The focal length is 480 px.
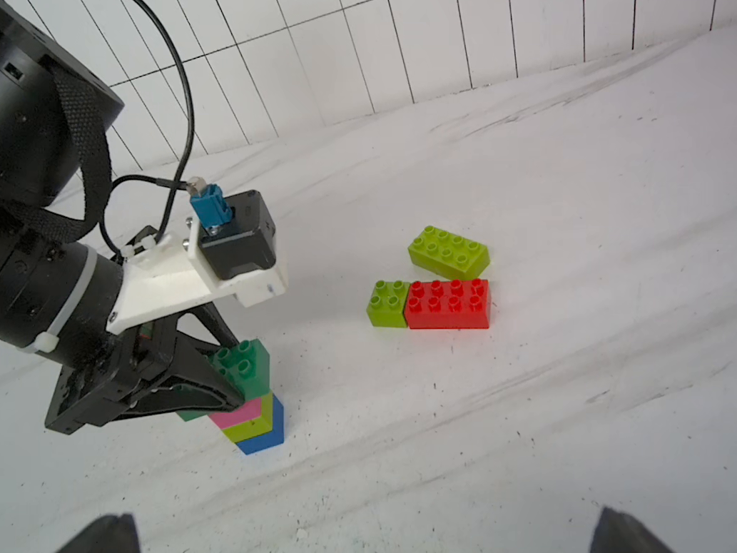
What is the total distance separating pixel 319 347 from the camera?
416 mm

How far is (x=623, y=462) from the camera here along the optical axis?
283mm

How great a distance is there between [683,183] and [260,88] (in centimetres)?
52.6

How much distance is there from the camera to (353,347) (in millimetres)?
405

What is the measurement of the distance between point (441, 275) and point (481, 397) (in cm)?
11.6

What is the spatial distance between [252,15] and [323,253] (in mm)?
322

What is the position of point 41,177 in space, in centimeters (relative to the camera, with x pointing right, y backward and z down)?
(-14.8, -21.4, -4.2)

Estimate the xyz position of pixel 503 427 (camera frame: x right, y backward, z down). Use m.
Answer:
(0.088, -0.319, 0.092)

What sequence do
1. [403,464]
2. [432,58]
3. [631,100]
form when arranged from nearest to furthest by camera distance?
1. [403,464]
2. [631,100]
3. [432,58]

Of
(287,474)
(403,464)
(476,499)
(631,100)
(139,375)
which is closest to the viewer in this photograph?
(139,375)

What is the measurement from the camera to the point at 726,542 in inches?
9.63

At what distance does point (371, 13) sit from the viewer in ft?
1.903

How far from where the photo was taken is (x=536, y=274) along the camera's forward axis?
0.394 metres

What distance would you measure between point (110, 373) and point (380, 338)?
210 mm

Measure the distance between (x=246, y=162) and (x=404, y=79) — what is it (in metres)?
0.252

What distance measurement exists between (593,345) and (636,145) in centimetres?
22.3

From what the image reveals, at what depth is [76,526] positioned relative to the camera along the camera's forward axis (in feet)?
1.221

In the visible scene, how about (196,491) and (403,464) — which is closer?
(403,464)

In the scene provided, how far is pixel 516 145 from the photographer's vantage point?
1.697ft

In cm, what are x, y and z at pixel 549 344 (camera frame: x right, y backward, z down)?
(13.0, -34.9, 4.5)

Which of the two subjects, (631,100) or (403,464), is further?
(631,100)

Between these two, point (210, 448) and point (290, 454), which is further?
point (210, 448)

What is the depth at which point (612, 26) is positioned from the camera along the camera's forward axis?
54.9 centimetres
